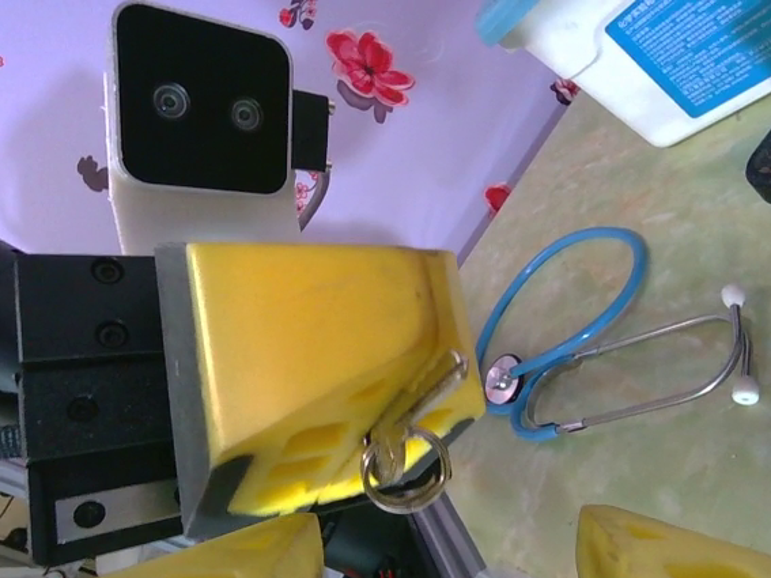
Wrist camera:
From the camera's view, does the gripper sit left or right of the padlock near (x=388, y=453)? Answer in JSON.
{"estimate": "right"}
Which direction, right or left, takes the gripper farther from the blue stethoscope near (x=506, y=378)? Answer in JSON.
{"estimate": "left"}
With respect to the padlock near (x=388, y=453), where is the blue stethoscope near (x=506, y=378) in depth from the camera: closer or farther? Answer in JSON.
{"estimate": "farther"}
